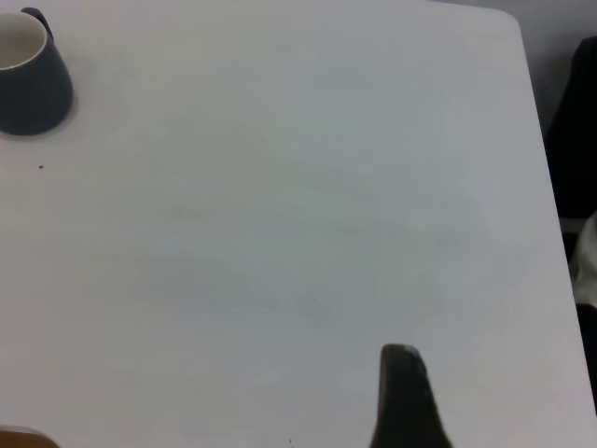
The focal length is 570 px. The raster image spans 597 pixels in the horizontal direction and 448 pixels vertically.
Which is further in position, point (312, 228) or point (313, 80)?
point (313, 80)

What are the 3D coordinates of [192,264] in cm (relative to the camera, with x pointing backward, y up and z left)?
(-51.6, -3.3, 9.2)

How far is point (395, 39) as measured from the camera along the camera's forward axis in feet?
2.234

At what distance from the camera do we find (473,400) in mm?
473

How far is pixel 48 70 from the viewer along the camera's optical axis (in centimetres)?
53.2

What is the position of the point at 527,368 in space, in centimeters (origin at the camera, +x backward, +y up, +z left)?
(-49.1, -12.0, -20.1)

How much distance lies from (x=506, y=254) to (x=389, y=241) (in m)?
0.112

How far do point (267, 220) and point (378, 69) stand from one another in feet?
0.790

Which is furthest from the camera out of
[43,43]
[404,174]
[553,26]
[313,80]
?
[553,26]

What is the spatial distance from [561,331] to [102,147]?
0.468m

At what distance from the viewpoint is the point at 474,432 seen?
46.0 cm

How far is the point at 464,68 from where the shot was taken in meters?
0.665

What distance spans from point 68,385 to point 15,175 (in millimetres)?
218

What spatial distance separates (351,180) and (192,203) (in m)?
0.160

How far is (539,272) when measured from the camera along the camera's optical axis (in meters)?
0.538

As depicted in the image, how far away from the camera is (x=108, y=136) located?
0.579 metres

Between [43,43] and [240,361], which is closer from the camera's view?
[240,361]

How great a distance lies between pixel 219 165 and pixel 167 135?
6.5cm

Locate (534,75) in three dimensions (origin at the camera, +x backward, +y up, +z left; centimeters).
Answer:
(-83.2, 22.4, -35.0)

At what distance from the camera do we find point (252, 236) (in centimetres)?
53.4

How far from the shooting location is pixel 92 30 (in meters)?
0.651

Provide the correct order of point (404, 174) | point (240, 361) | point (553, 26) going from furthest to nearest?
1. point (553, 26)
2. point (404, 174)
3. point (240, 361)

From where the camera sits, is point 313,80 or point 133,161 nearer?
point 133,161
